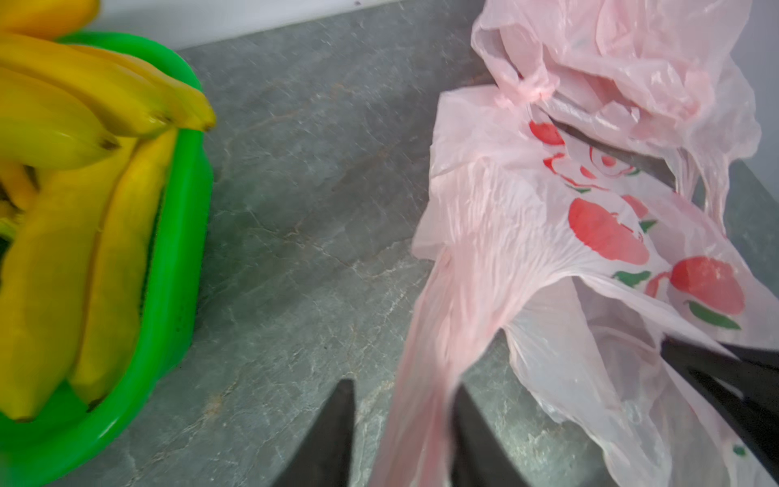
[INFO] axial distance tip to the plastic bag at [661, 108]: 0.23 meters.
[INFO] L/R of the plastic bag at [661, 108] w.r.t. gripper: Right.
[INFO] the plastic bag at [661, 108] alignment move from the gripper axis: Right by 0.27 meters and up by 0.07 meters.
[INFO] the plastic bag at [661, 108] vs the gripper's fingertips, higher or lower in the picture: Higher.
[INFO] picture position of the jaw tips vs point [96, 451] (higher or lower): Higher.
